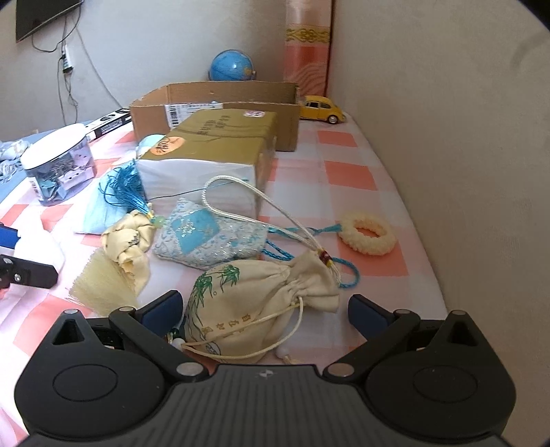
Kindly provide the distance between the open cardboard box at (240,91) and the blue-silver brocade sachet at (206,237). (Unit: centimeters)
Around 31.5 cm.
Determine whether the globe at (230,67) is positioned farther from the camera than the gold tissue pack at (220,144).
Yes.
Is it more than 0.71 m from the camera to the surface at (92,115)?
Yes.
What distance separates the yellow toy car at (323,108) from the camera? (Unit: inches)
Around 15.9 in.
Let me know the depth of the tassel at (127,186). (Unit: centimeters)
Around 19.8 cm.
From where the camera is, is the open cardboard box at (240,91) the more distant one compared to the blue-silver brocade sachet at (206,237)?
Yes.
